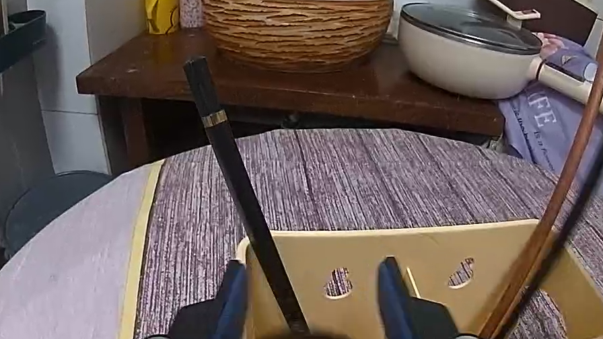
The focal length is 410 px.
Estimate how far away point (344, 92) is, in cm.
67.4
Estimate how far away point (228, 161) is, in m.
0.139
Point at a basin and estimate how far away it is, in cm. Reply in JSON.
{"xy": [264, 18], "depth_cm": 64.2}
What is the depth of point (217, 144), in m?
0.137
